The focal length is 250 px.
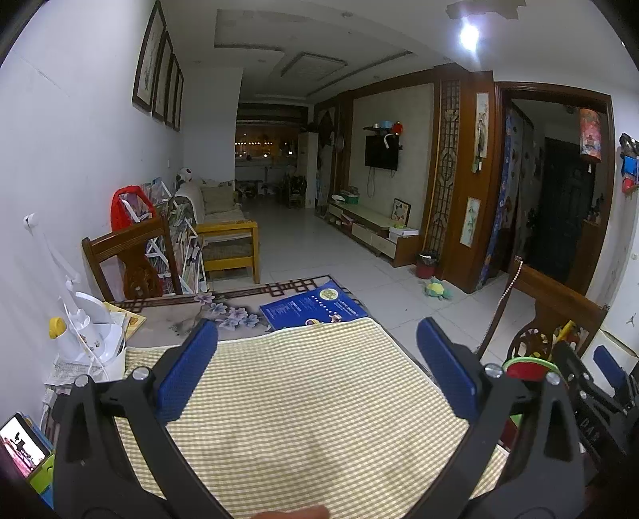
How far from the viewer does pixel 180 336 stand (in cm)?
52.8

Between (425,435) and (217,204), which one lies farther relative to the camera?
(217,204)

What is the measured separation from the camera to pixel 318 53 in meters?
2.32

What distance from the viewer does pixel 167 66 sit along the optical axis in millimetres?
1360

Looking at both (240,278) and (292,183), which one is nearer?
(240,278)

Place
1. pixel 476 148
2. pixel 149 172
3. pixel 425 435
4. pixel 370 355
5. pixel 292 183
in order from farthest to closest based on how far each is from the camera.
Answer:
1. pixel 292 183
2. pixel 476 148
3. pixel 149 172
4. pixel 370 355
5. pixel 425 435

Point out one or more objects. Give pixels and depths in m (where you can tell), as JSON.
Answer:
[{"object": "yellow checked cloth", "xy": [304, 407], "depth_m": 0.388}, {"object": "blue booklet", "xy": [314, 306], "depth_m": 0.695}, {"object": "phone", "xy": [20, 443]}]

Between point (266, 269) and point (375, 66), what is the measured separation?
2927mm

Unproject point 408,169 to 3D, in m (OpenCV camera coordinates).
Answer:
(1.156, -1.035, 2.873)

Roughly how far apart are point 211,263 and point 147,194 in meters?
1.00

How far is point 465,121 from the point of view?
192.1 cm

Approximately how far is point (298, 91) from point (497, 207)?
4147 mm

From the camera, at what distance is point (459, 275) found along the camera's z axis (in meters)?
2.31

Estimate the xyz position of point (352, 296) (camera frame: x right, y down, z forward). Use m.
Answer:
(0.109, 0.146, 0.775)

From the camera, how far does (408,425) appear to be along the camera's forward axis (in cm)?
34.3

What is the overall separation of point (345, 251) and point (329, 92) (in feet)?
10.46

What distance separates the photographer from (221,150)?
3.23 metres

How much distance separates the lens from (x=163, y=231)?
90.0cm
